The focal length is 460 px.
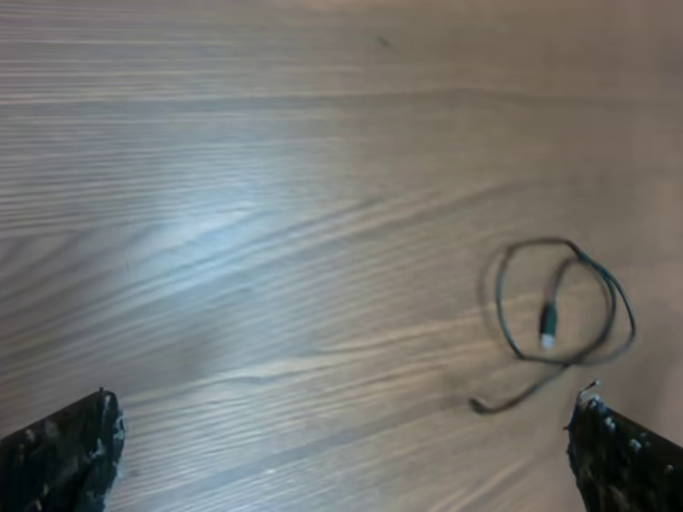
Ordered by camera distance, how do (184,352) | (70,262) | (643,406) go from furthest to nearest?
(643,406)
(184,352)
(70,262)

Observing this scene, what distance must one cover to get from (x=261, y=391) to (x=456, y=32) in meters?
0.393

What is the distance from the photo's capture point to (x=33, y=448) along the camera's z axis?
0.070 meters

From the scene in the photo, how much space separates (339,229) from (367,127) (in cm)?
9.9

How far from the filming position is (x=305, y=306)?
38.2cm

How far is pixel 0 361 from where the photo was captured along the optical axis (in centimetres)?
30.0

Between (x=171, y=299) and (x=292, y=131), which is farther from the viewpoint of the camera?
(x=292, y=131)

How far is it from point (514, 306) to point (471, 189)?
0.419 ft

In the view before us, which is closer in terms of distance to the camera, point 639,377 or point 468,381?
point 468,381

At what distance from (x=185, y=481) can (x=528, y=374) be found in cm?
33.7

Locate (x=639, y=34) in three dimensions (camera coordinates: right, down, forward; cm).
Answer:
(38.6, -28.7, 58.3)

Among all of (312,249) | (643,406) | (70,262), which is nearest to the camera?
(70,262)

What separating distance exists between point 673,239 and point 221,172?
0.570 metres

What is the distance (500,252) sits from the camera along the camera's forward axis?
0.467 m

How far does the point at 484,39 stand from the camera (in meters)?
0.479

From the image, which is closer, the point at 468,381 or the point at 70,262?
the point at 70,262

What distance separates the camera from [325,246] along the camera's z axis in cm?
39.3

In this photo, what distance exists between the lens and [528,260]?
48.1 cm

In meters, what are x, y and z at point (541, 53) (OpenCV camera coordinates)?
(0.225, -0.228, 0.511)

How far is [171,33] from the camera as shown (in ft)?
1.167

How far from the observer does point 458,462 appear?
43.0 centimetres

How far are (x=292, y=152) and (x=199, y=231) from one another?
100mm

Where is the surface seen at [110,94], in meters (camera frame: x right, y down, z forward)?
(-0.167, -0.117, 0.336)
